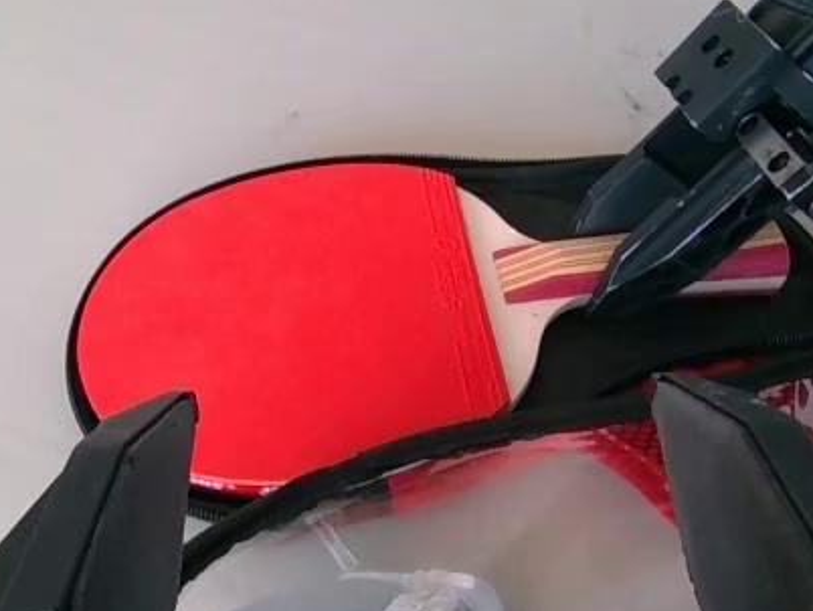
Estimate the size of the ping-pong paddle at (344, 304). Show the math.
True size ≈ 18.0 cm
Edge pixels: (75, 395), (531, 241)
Size in pixels = √((531 − 75)² + (395 − 241)²) = 481 px
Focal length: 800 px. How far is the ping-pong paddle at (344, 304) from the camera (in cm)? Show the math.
Distance from the camera = focal length × true size / size in pixels = 800 × 18.0 / 481 = 29.9 cm
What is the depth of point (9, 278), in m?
0.345
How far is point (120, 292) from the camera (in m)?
0.300
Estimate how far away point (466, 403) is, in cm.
26.5
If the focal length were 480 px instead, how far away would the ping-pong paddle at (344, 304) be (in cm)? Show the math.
Distance from the camera = focal length × true size / size in pixels = 480 × 18.0 / 481 = 18.0 cm
